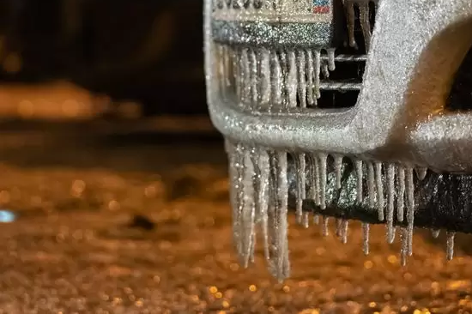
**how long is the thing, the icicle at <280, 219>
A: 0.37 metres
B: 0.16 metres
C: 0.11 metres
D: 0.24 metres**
B

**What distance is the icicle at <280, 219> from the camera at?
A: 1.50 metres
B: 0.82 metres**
A

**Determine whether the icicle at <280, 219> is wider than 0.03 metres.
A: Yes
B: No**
B

